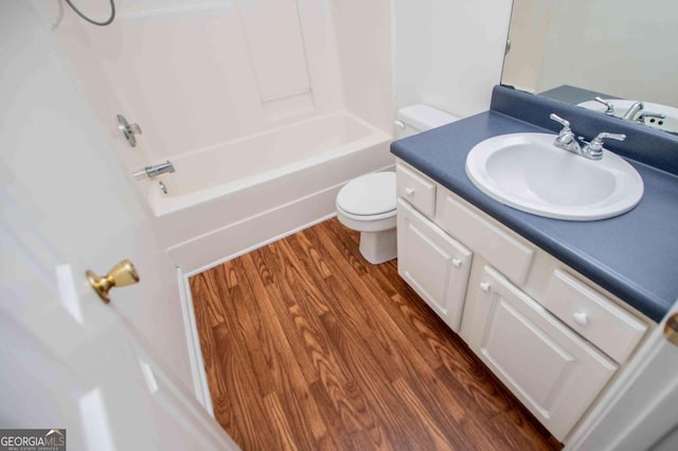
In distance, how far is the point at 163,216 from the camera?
165 centimetres

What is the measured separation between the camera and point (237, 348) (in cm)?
147

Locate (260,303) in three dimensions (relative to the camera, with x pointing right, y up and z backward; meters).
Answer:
(-0.42, -0.42, -1.66)

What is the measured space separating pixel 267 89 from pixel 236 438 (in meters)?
2.18

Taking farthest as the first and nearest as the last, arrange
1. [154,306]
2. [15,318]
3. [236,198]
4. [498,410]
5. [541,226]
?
1. [236,198]
2. [498,410]
3. [154,306]
4. [541,226]
5. [15,318]

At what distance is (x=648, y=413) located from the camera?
1.75 feet

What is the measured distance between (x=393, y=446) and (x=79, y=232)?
117 centimetres

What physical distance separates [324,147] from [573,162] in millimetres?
2004

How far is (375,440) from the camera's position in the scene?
3.73ft

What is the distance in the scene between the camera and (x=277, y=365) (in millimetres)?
1386

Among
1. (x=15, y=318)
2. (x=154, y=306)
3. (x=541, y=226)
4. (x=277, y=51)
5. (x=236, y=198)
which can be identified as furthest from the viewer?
(x=277, y=51)

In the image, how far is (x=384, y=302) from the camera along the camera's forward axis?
160 centimetres

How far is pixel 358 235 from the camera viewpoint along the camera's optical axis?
2027 mm

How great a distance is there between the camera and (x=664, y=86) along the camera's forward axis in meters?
0.87

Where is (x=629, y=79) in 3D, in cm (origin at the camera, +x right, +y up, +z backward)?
(87, 44, -93)

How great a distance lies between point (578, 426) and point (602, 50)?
3.67ft

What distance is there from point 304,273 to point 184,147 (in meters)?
1.32

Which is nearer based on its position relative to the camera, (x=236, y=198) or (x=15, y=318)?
(x=15, y=318)

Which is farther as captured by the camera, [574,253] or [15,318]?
[574,253]

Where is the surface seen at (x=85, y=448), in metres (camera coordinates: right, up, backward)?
(-0.27, -0.24, -0.33)

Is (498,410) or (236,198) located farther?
(236,198)

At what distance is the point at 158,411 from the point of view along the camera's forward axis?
0.55 m

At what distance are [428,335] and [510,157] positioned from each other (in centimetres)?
85
